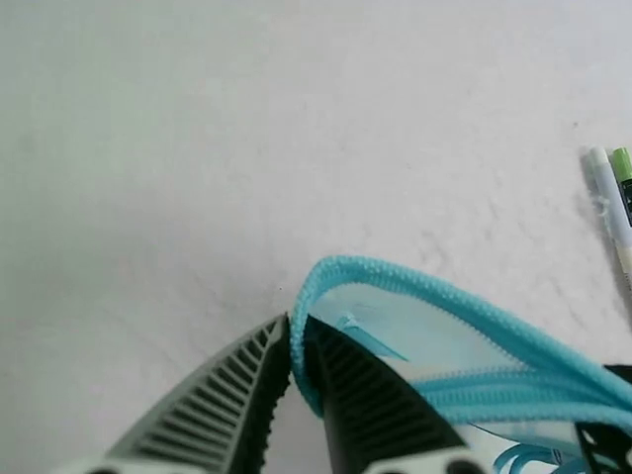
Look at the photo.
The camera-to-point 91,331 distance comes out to 32 centimetres.
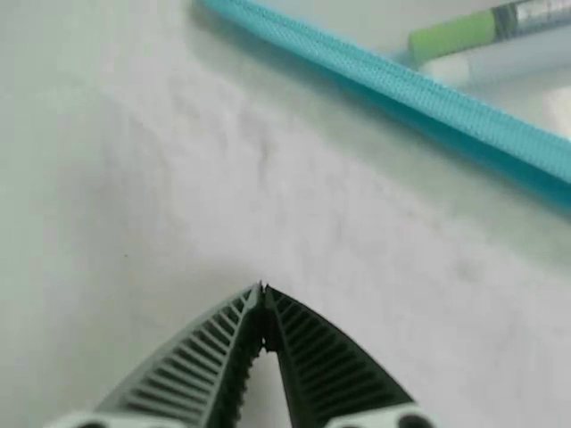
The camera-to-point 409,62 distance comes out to 16 centimetres.
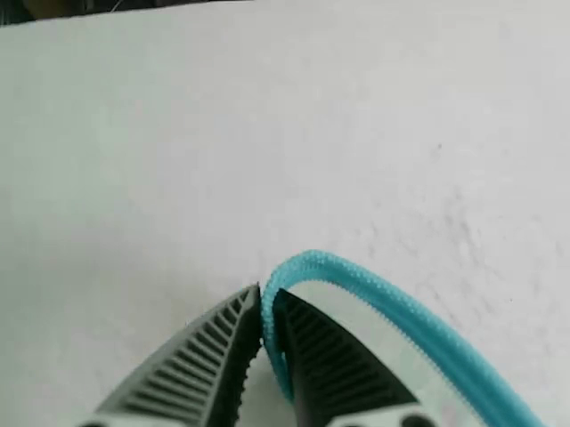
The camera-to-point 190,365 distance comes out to 9 centimetres.
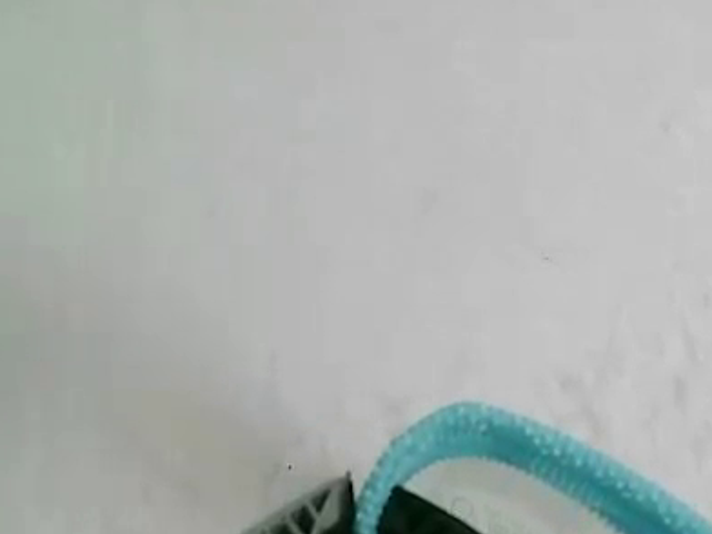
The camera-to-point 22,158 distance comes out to 34 centimetres.
